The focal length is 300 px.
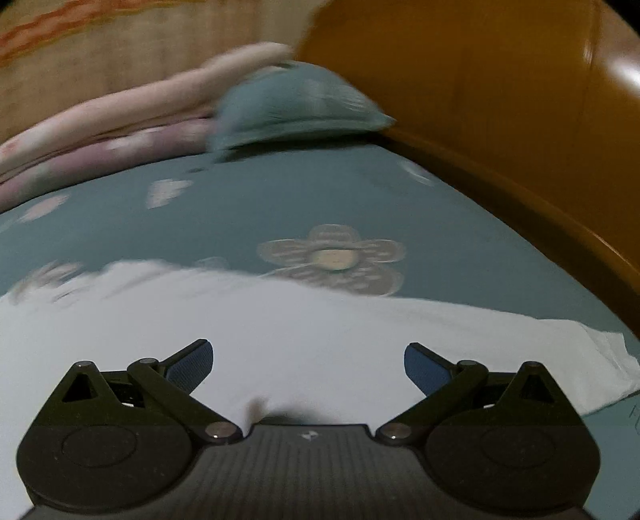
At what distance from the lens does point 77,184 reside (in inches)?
22.73

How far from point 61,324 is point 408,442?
0.316m

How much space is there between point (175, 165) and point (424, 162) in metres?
0.541

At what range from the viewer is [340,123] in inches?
24.35

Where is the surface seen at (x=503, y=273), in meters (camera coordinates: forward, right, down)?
(0.280, 0.212, -0.001)

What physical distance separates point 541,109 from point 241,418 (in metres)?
0.508

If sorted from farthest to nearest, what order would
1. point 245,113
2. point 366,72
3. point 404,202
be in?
point 366,72 > point 245,113 > point 404,202

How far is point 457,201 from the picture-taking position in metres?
0.423

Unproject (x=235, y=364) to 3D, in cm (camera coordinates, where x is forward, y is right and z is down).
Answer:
(19.4, -5.3, 6.3)

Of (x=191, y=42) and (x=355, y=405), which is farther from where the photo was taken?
(x=191, y=42)

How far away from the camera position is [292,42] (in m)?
1.610

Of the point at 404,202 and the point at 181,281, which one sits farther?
the point at 404,202

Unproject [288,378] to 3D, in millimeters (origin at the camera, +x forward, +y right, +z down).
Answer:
(185, -15, 68)

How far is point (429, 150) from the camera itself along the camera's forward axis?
51.4 centimetres

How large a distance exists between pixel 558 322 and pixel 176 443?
0.983 feet

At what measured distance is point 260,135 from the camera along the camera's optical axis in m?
0.582

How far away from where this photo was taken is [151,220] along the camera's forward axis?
1.239 feet

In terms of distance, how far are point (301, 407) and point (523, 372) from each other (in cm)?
13.5

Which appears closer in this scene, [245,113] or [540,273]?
[540,273]

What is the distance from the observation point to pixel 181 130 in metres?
0.627

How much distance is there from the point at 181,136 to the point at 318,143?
0.341 meters

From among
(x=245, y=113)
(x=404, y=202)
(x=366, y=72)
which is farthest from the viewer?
(x=366, y=72)

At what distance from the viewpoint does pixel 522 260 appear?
0.300 metres
